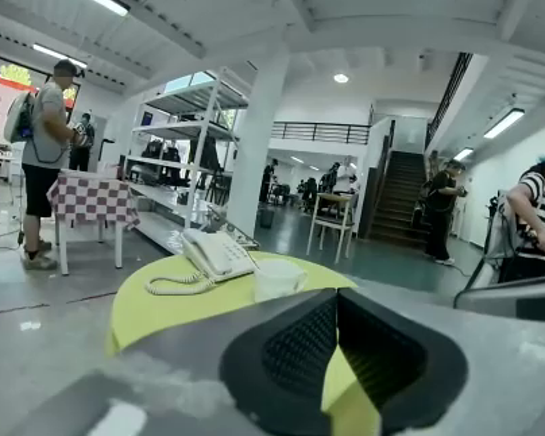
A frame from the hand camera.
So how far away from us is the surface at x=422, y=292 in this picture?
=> roughly 55.6 inches
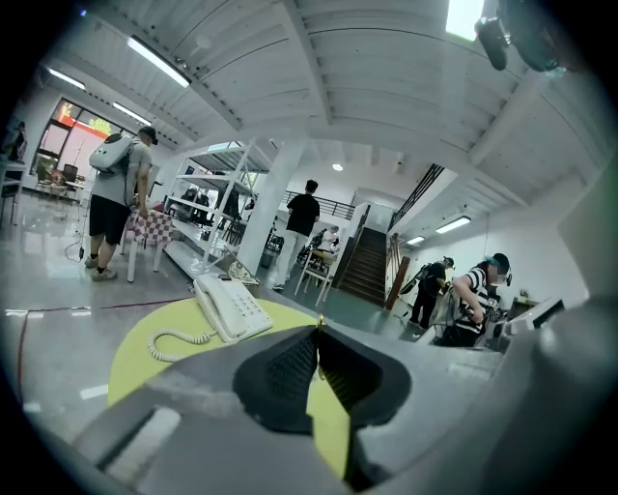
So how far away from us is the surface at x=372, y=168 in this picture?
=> roughly 218.8 inches
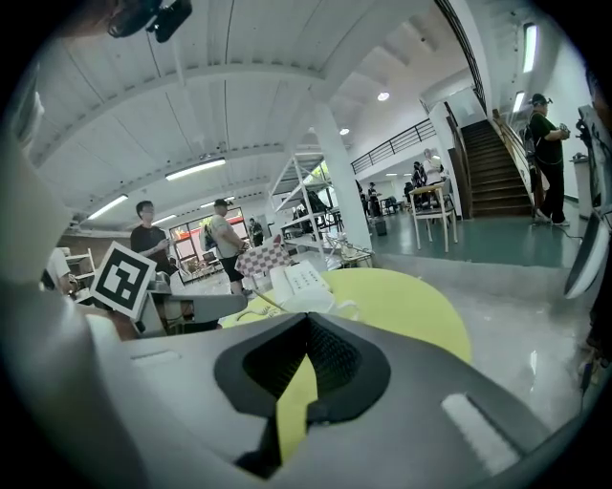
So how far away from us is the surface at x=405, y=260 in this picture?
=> roughly 54.0 inches
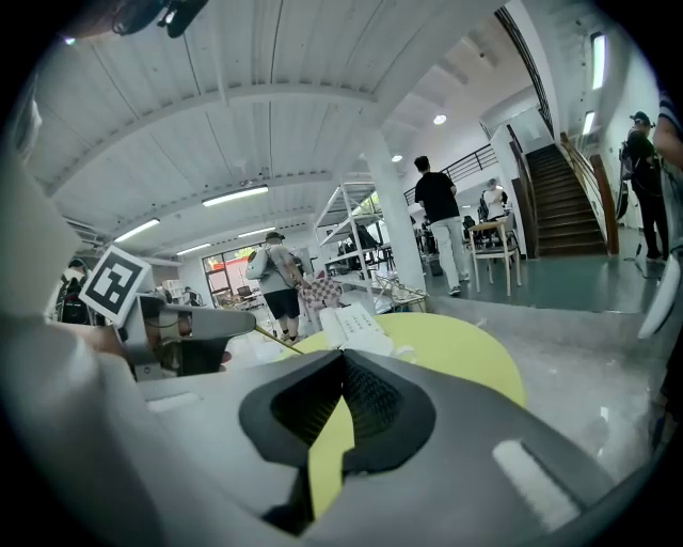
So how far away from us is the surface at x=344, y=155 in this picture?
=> roughly 93.8 inches
